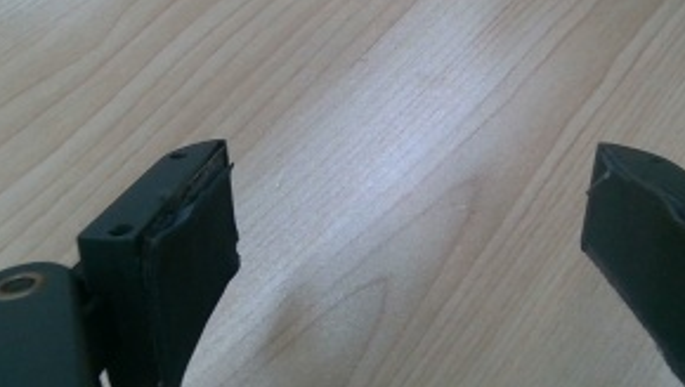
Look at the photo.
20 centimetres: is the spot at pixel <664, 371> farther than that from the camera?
no
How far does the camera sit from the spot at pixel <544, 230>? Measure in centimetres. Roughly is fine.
about 14 centimetres
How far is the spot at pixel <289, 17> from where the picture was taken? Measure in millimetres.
about 174 millimetres
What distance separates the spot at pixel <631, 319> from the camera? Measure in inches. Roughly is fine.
about 5 inches
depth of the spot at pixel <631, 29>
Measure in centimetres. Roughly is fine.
about 17 centimetres
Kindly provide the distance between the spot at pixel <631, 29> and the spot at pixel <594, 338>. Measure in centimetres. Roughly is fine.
about 11 centimetres
